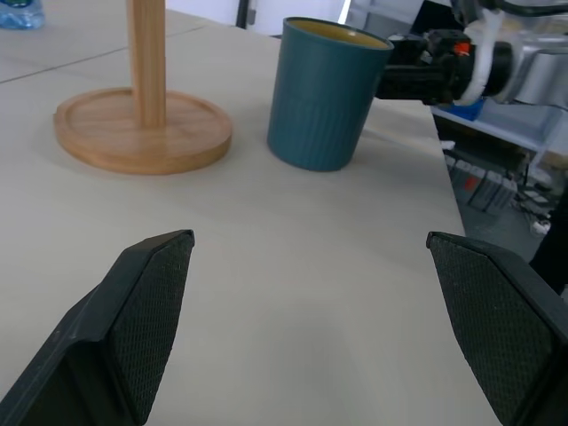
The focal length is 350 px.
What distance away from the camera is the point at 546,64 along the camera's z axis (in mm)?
290

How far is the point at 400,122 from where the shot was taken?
1.395 ft

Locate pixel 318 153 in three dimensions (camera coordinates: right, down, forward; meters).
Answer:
(0.026, -0.047, 0.268)

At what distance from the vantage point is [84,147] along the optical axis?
0.23m

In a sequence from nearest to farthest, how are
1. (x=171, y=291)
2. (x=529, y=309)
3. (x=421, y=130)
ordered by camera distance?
1. (x=529, y=309)
2. (x=171, y=291)
3. (x=421, y=130)

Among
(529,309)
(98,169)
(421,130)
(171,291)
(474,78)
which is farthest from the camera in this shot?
(421,130)

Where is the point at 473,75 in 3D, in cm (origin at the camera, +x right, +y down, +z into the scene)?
(16.4, -12.1, 30.1)

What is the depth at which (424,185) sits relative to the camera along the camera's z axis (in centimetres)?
30.4

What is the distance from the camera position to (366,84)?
0.24m

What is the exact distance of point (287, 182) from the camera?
10.28 inches

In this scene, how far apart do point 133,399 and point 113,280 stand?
2.2 centimetres

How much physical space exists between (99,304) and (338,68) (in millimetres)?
211

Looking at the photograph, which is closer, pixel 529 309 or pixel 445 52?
pixel 529 309

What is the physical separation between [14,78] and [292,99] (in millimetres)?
252

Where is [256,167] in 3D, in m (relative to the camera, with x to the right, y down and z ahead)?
(-0.021, -0.036, 0.269)

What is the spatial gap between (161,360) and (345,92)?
8.30 inches

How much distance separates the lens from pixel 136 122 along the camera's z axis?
26.1cm

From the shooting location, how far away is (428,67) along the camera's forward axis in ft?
1.00

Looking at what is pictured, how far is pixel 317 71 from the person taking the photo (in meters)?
0.23

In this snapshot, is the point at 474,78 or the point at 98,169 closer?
the point at 98,169

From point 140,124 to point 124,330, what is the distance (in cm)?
23.1

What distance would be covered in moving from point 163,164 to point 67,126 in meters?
0.07
